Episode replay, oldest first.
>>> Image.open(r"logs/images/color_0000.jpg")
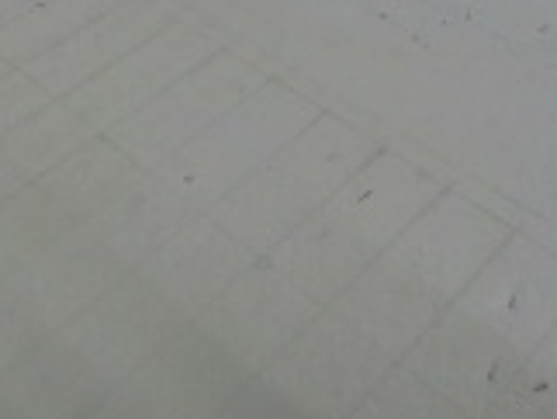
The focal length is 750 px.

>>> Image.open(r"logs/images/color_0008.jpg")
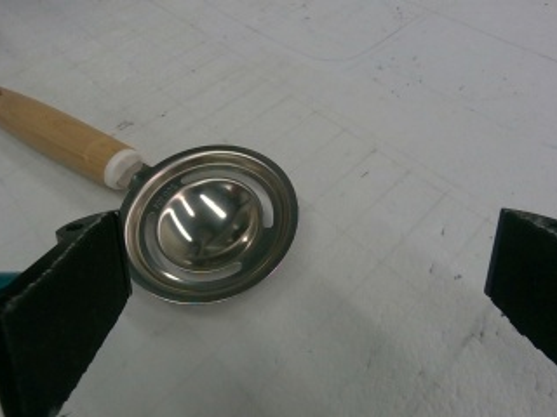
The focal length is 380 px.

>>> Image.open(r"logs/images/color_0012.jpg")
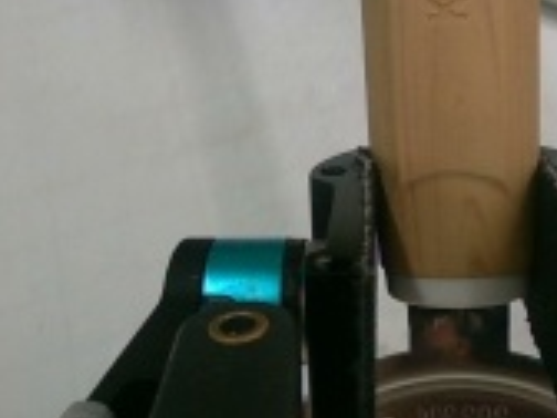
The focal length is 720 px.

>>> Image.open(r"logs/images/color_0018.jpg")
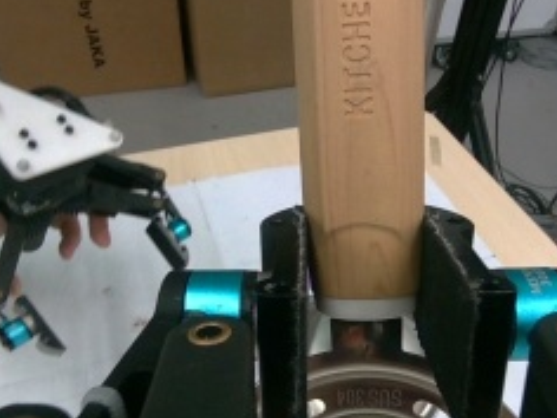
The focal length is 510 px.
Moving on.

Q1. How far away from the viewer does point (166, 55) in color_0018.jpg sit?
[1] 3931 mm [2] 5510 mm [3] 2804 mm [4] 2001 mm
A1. [4]

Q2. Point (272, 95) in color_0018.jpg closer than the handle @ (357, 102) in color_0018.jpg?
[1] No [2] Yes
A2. [1]

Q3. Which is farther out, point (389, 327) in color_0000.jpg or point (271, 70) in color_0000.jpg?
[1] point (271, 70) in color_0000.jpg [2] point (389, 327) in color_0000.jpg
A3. [1]

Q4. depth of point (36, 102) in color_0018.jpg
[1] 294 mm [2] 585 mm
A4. [1]

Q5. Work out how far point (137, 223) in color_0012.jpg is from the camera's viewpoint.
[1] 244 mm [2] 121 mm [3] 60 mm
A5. [1]

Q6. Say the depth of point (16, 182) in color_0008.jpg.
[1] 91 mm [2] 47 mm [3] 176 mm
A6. [3]

